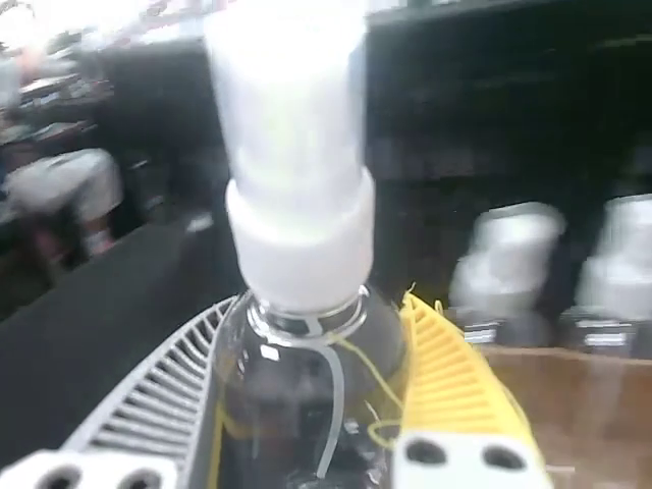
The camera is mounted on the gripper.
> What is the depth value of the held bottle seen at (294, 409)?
9.4 cm.
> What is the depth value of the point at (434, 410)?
9.0 cm.
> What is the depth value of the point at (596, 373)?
30.7 cm.
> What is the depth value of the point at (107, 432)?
8.0 cm.
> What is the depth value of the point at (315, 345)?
9.4 cm.
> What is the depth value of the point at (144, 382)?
9.2 cm.
